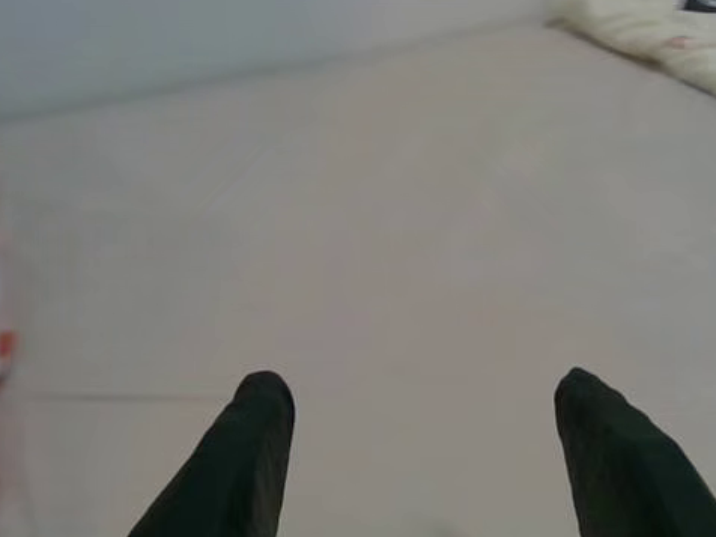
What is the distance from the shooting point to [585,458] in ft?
0.293

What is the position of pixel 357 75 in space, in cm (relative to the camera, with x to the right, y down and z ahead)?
(-0.1, -27.2, 88.3)

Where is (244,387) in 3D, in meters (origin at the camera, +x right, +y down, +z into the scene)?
(-0.019, 0.020, 0.104)

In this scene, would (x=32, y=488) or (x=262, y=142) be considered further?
(x=262, y=142)

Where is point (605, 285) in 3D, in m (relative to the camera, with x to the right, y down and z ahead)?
(0.226, 0.015, 0.553)

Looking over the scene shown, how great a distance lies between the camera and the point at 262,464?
78 millimetres

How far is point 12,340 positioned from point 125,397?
132 mm

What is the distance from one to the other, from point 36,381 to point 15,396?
1.9 centimetres

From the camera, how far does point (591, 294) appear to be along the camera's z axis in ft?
1.792

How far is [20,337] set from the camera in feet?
1.804

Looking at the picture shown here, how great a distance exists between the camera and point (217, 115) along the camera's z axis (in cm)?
83.1

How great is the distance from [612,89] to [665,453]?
86.3 centimetres

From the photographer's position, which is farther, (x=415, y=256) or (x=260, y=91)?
(x=260, y=91)

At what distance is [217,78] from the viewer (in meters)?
0.898

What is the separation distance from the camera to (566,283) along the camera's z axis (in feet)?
1.832

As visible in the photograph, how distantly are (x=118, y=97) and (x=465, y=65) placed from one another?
1.616ft

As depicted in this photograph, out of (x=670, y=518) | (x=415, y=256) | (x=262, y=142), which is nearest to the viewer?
(x=670, y=518)

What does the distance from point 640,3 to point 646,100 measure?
0.201 metres

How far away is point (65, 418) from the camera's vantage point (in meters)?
0.483

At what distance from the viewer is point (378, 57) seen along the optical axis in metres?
0.919

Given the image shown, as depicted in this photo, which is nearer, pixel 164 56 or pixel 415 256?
pixel 415 256

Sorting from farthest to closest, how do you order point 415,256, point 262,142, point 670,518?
point 262,142 → point 415,256 → point 670,518

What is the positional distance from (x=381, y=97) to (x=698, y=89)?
43.0 centimetres
